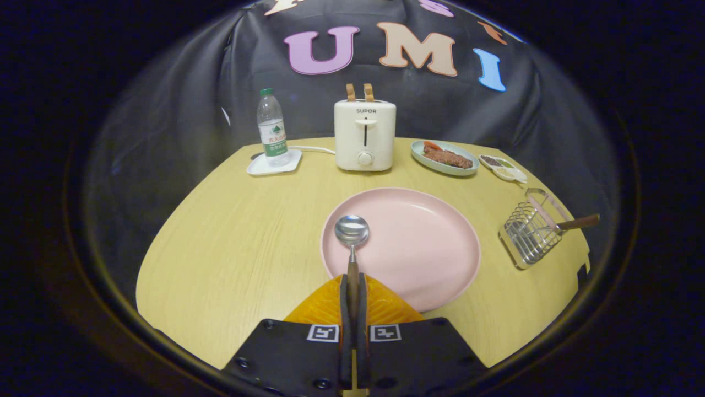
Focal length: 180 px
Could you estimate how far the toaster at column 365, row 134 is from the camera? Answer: 327 millimetres
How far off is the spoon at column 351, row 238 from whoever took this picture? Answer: 224 millimetres
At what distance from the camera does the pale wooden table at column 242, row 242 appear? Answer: 235 millimetres
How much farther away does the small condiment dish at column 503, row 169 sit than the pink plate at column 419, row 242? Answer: 196 millimetres
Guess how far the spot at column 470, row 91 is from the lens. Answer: 518 millimetres
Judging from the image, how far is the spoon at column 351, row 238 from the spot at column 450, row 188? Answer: 275 millimetres
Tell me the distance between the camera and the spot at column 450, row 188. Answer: 366 millimetres
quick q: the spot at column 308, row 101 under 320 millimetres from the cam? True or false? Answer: False
